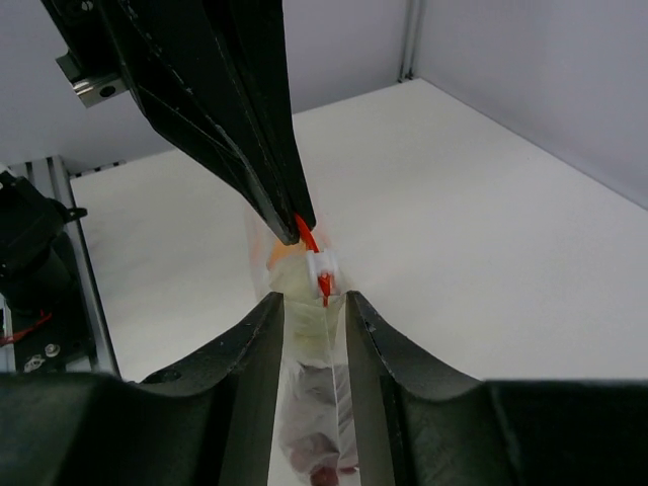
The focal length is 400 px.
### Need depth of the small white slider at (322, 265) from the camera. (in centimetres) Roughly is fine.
14

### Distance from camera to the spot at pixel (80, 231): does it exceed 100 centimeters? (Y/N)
N.

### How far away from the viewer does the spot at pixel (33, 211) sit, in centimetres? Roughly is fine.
36

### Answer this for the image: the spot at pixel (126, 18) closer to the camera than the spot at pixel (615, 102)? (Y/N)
Y.

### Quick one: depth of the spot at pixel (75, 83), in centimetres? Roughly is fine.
14

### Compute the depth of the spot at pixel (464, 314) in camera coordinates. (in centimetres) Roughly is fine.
44

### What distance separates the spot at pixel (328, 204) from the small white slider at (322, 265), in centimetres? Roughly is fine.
43

